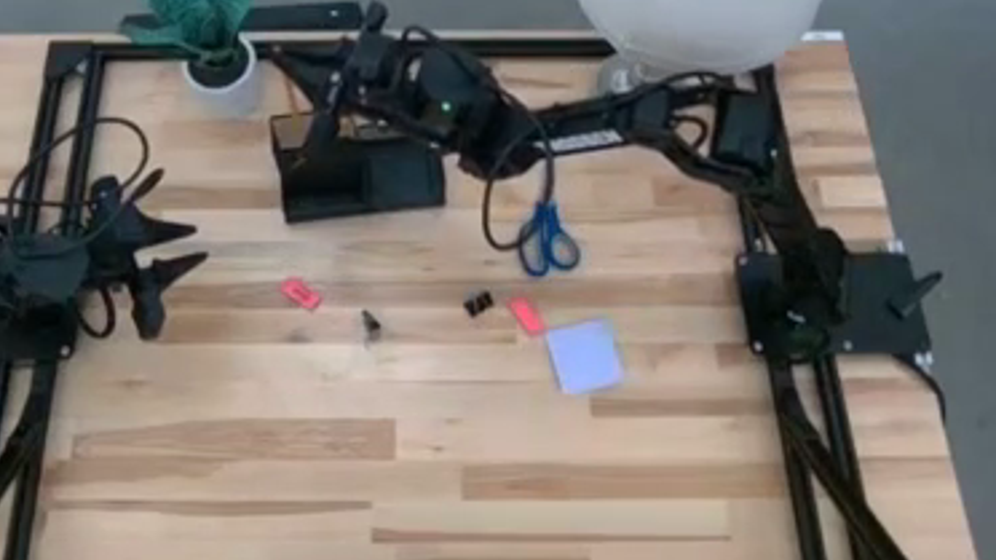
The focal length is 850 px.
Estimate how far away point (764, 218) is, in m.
0.831
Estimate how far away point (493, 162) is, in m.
0.873
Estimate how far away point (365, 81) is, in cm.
81.1
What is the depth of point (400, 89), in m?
0.870
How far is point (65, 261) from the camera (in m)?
0.794
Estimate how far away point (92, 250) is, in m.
0.874
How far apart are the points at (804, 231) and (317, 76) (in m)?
0.508
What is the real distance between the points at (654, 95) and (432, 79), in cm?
20.1
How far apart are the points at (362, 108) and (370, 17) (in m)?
0.097
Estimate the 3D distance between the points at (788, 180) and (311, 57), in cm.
48.3
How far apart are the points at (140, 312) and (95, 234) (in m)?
0.092
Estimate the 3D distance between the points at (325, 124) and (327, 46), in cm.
9.4
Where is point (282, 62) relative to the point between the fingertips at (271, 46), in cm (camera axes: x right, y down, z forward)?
1.2, 1.7, -0.3
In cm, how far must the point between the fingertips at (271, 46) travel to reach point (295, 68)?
3.8
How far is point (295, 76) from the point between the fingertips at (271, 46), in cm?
3.9
